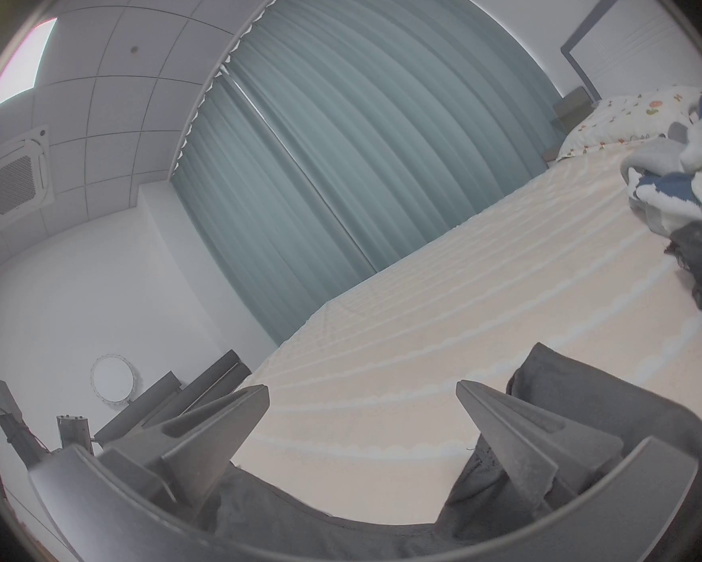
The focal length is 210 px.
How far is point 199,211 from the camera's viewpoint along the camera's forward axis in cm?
207.1

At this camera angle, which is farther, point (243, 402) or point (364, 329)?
point (364, 329)

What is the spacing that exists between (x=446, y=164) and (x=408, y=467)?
4.451 ft

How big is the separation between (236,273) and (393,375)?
2357mm

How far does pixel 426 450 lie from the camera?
0.146 metres

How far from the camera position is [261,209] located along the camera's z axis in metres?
1.701

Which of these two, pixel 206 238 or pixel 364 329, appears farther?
pixel 206 238

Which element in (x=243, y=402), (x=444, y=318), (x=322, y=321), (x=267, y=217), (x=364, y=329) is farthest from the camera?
(x=267, y=217)

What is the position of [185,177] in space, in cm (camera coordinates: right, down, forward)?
(-204.4, -126.9, 197.4)

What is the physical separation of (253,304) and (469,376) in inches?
95.57

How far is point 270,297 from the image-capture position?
6.897ft

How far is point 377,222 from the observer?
1.373 metres

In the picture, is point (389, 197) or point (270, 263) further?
point (270, 263)

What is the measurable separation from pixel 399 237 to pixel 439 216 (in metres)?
0.292

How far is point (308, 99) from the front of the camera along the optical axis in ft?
3.855

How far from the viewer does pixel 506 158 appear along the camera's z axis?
0.905m

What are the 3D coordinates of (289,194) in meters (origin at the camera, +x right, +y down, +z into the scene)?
(-0.494, -0.682, 1.544)

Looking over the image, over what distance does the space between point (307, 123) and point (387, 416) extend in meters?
1.691

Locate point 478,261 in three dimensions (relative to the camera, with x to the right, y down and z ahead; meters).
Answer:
(0.286, -0.044, 0.418)

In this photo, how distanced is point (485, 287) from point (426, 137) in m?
1.147

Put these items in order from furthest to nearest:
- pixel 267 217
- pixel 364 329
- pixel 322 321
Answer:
1. pixel 267 217
2. pixel 322 321
3. pixel 364 329

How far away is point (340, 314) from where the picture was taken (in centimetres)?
84.2

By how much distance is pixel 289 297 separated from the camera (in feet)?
6.501
